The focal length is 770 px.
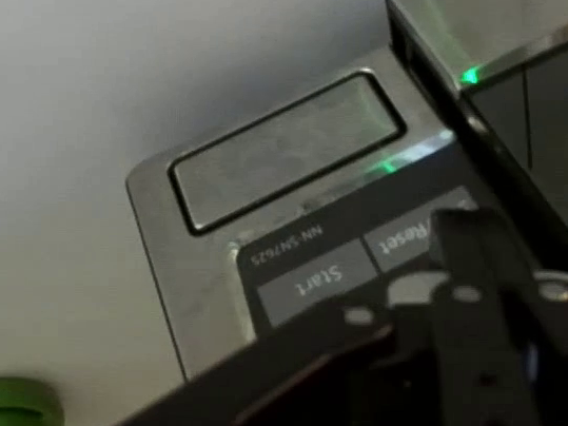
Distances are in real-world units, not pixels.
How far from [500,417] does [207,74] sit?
174mm

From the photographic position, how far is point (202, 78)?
24.4cm

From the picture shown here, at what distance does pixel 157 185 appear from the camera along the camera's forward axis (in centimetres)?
22.1

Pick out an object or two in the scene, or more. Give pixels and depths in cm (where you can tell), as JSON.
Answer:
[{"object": "large blank button", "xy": [289, 151], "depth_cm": 21.4}, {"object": "Start button", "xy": [316, 283]}, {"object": "partly covered Reset button", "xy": [396, 238], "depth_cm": 19.2}]

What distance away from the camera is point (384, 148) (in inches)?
8.12

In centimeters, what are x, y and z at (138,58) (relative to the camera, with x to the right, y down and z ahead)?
(-4.3, -4.6, 23.0)

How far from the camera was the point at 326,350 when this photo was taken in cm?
11.1

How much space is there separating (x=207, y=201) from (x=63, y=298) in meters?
0.115

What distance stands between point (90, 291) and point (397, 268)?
0.511 feet

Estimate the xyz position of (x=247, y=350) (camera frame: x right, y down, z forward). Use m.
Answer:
(-0.005, 0.020, 0.113)

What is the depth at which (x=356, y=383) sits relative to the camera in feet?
0.391

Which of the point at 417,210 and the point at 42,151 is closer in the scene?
the point at 417,210

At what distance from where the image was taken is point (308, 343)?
113 millimetres

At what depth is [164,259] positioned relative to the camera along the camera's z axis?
0.207 meters

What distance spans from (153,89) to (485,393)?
0.171 m

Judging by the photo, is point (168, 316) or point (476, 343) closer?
point (476, 343)

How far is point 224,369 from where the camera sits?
0.357ft

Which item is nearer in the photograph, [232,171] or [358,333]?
[358,333]
